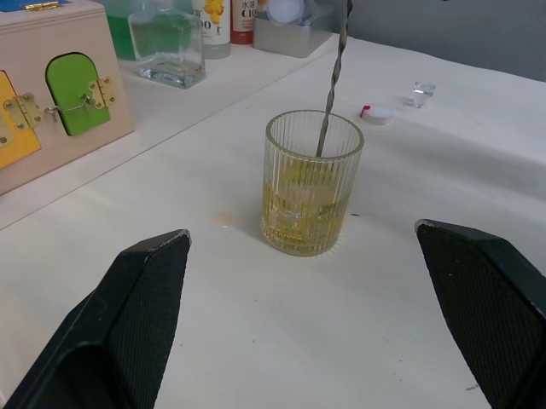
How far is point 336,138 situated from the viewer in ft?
0.82

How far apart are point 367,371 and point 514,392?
152 mm

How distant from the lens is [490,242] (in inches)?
2.96

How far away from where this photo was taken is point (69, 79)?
0.989 ft

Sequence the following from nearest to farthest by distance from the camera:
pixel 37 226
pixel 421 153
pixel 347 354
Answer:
1. pixel 347 354
2. pixel 37 226
3. pixel 421 153

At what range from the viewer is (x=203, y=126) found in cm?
40.6

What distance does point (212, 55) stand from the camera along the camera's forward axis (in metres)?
0.56

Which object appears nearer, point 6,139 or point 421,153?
point 6,139

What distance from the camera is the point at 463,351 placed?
3.04 inches

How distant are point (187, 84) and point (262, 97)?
10.9 cm

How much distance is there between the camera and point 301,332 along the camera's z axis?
217 mm

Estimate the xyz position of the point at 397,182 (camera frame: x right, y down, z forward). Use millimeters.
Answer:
(128, -21, 341)

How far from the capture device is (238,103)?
0.46 metres

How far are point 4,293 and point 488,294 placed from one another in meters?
0.28

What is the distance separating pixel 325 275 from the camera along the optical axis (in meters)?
0.25

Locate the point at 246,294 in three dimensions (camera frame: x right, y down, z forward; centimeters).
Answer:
(-1.8, 6.4, 23.8)

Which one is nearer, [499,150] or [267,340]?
[267,340]

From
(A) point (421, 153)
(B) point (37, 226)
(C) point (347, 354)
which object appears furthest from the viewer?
(A) point (421, 153)

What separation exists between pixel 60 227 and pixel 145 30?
31.0 cm

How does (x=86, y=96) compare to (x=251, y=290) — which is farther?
(x=86, y=96)

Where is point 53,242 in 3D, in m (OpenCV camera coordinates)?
(-0.176, 0.031, 0.265)

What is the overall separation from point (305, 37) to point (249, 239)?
1.439 ft

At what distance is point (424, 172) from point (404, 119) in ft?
0.39
